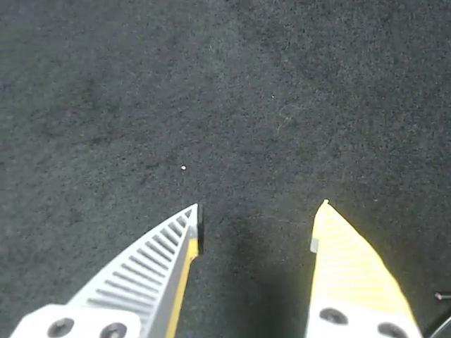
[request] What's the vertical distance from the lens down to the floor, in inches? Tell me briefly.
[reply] It's 6.6 inches up.
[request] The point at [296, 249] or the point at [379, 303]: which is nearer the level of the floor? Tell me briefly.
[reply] The point at [296, 249] is lower.
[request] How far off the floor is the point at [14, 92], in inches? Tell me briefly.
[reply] It's 0.0 inches up.
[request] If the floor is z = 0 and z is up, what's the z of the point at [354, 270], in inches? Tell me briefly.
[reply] Its height is 3.0 inches.
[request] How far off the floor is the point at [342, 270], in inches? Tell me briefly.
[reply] Its height is 2.9 inches.
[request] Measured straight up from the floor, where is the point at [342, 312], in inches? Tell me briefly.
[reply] Its height is 3.6 inches.
